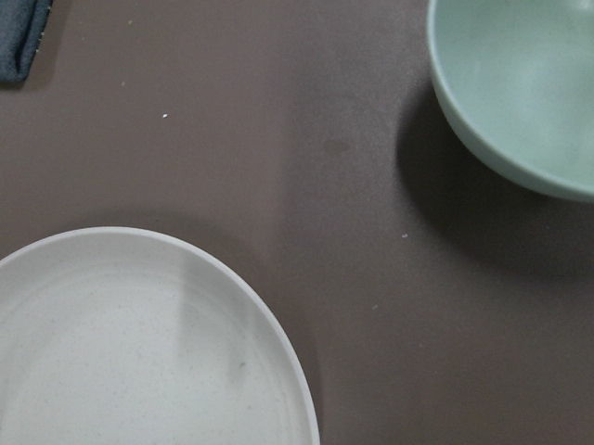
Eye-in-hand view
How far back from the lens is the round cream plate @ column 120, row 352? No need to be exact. about 8 inches
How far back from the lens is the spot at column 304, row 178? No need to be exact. about 9 inches
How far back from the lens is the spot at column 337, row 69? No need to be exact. about 9 inches
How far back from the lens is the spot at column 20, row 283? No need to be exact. about 8 inches
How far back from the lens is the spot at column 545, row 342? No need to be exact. about 7 inches
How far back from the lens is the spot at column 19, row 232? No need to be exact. about 9 inches
